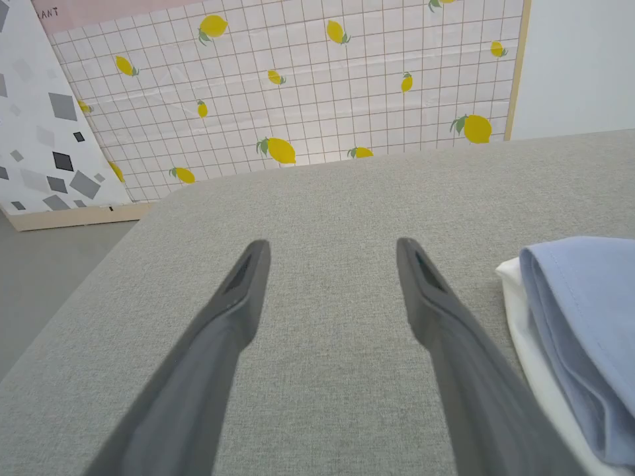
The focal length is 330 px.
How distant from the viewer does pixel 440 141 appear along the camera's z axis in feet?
3.014

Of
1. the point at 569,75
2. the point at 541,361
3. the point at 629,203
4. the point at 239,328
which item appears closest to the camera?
the point at 239,328

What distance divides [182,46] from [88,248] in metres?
0.719

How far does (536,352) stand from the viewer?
0.626 feet

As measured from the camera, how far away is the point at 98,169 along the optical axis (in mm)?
1023

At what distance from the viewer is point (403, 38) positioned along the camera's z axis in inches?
30.37

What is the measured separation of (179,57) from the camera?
32.20 inches

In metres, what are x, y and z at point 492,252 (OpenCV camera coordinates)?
(0.142, 0.012, 0.260)

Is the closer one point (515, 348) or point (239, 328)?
point (239, 328)

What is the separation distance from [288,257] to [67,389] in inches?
7.71

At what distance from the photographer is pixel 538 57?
0.917 metres

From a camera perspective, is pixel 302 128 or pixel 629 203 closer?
pixel 629 203

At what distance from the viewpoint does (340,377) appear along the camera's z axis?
207 mm

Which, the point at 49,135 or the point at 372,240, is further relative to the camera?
the point at 49,135

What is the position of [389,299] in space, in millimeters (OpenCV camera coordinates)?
(54, 46, 243)

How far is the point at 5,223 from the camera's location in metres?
1.346

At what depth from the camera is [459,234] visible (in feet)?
0.928

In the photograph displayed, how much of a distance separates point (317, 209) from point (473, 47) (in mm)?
724

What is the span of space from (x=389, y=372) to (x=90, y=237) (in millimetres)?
1239

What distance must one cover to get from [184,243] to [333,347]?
217mm

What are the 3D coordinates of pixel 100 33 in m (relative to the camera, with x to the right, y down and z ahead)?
(-0.560, -0.528, 0.789)

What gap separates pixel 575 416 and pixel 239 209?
34.7cm

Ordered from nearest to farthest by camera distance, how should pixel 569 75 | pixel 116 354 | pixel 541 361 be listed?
pixel 541 361, pixel 116 354, pixel 569 75
